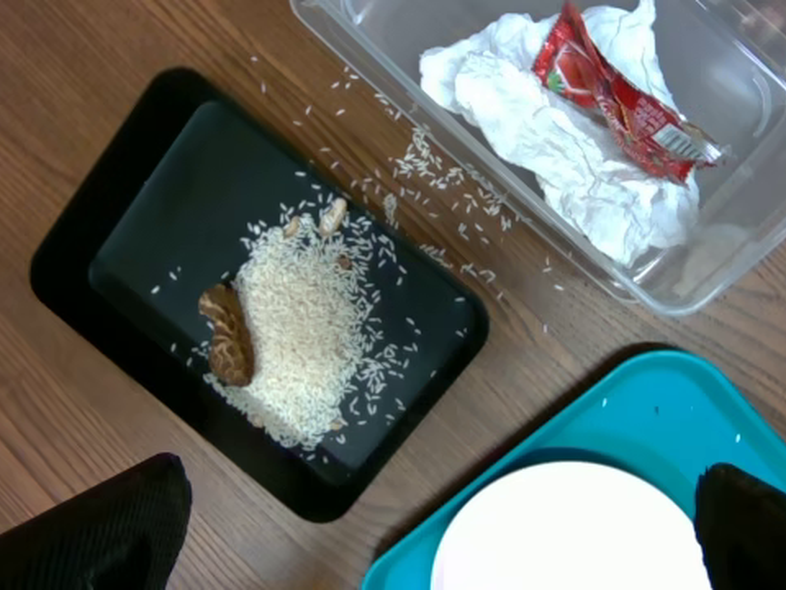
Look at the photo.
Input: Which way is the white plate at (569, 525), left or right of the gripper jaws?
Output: Right.
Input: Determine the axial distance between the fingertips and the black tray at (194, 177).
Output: Approx. 303 mm.
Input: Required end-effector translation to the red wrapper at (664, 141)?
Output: Right by 123 mm, up by 20 mm and forward by 238 mm.
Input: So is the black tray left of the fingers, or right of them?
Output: Left.
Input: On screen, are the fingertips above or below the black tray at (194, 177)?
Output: Below.
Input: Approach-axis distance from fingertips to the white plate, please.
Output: Approx. 186 mm.
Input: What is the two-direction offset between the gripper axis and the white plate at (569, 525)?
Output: Right by 83 mm and down by 226 mm.
